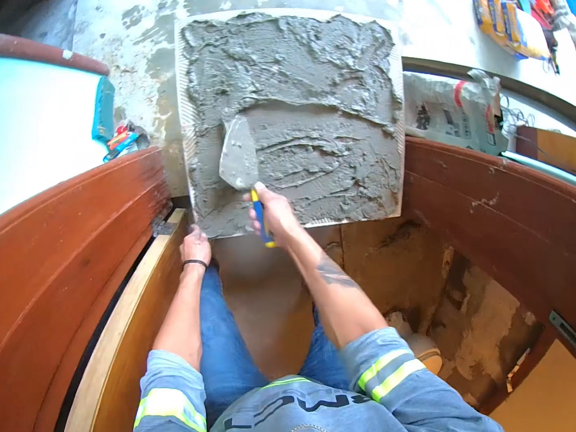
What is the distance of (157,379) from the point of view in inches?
10.51

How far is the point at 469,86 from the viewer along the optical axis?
0.446 metres

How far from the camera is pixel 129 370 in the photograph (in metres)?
0.336

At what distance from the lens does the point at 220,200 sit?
61.3 cm

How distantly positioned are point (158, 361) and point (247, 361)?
28.4 cm

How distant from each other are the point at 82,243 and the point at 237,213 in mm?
393

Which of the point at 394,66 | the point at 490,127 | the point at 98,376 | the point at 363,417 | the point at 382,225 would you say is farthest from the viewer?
the point at 382,225

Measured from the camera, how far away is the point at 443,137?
0.625 meters

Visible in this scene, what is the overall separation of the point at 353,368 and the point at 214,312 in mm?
394

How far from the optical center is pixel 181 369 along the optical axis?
30.1cm

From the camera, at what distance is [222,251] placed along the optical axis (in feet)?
4.410

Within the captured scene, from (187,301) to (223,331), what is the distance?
171 millimetres

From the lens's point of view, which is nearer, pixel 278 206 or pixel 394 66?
pixel 278 206

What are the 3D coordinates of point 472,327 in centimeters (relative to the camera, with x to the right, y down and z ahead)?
(110.7, 64.1, 108.3)

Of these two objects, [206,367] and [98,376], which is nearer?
[98,376]

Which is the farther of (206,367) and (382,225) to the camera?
(382,225)

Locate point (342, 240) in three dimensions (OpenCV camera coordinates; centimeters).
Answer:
(25.1, 11.2, 114.1)

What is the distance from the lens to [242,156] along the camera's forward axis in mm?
558

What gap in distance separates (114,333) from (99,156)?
22.12 inches

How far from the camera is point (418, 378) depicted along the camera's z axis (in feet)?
0.722

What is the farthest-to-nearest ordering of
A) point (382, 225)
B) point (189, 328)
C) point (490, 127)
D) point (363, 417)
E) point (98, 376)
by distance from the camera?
point (382, 225) → point (490, 127) → point (189, 328) → point (98, 376) → point (363, 417)

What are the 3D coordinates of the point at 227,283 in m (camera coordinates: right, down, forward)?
(-0.333, 0.376, 1.336)

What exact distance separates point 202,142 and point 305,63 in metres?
0.316
